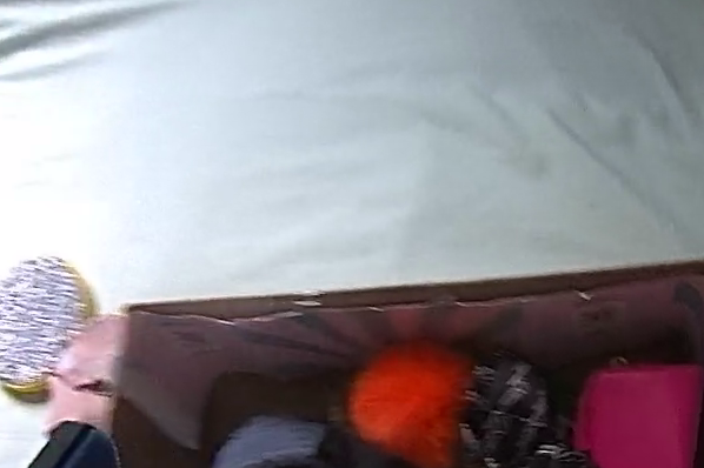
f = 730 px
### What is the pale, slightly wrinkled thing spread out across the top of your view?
A sheet of fabric

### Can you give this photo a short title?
Open box of colourful odds and ends

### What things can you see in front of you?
There is an open box holding a fluffy orange ball, a bright pink item, a black-and-white patterned item and other things, with a speckled oval object beside it on a pale sheet.

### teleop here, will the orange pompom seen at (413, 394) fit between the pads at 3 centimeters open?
nope

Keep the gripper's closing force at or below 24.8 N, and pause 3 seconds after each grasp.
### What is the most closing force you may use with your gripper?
You may use a closing force of at most 24.8 N.

